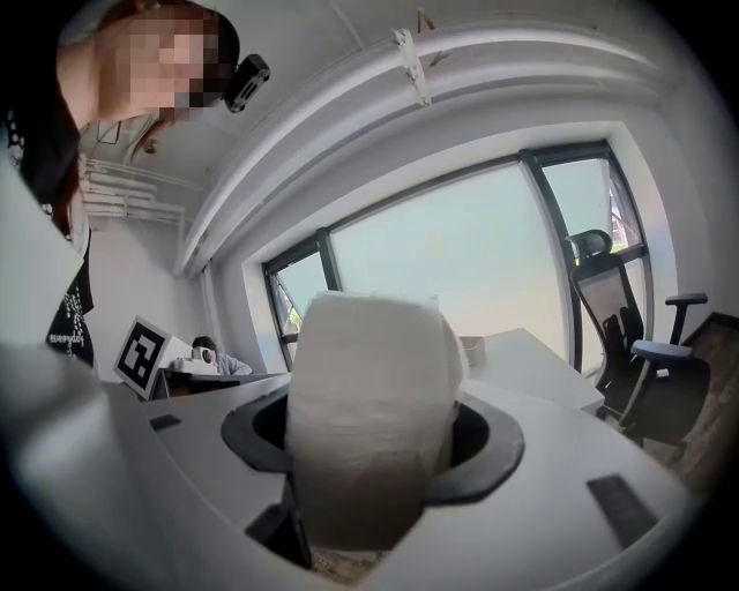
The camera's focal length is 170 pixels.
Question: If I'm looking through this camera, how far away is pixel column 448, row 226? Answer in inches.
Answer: It's about 43.8in away.

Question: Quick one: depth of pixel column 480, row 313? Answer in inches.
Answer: Somewhere near 42.7in.

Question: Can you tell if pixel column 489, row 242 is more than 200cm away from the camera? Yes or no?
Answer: No.

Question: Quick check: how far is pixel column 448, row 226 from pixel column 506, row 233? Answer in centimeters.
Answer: 39.8cm

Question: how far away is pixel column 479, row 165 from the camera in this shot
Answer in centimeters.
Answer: Depth: 90.2cm.

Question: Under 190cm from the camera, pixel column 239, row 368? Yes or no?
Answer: Yes.

